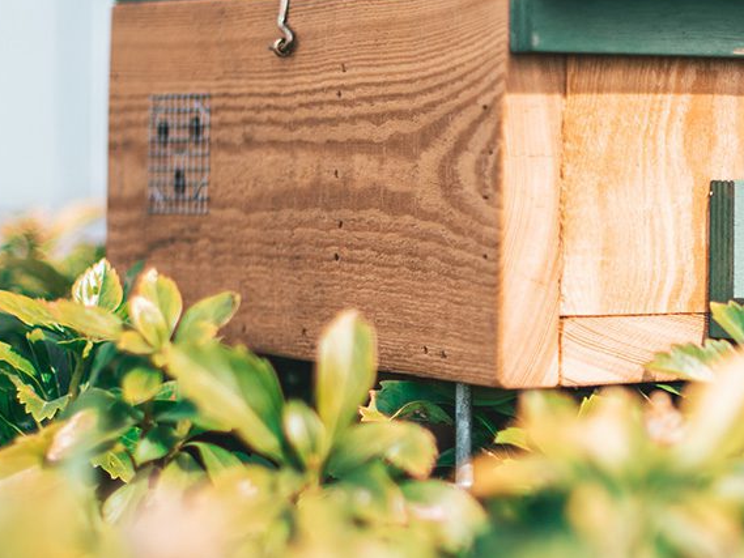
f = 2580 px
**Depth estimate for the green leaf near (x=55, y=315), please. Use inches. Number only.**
39

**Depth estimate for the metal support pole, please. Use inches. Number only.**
40

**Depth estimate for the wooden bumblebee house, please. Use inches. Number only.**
39

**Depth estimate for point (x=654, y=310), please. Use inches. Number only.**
40

